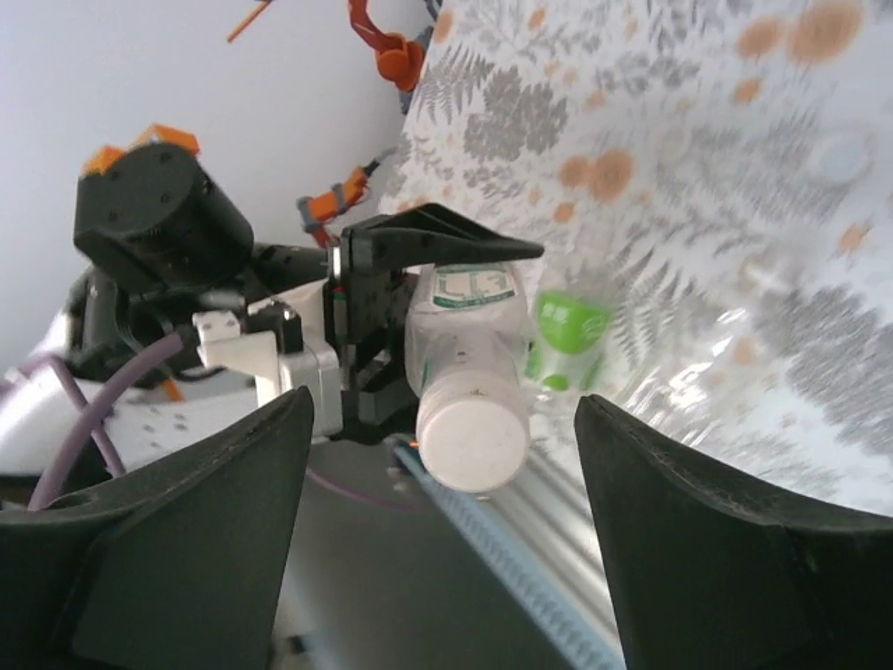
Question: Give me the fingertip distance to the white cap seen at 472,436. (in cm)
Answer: 4.3 cm

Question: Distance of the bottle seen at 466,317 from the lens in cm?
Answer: 25.5 cm

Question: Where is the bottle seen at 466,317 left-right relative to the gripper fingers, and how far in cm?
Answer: Right by 0.9 cm

